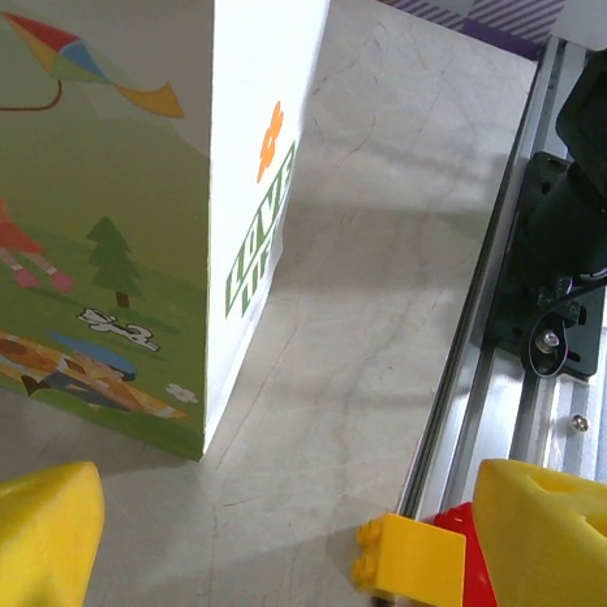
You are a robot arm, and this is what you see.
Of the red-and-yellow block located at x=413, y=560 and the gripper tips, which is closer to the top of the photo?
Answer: The gripper tips
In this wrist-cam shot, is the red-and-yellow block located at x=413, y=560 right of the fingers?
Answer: Yes
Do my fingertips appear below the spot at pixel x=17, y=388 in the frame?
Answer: Yes
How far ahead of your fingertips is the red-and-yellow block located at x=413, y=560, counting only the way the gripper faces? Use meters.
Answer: 0.081
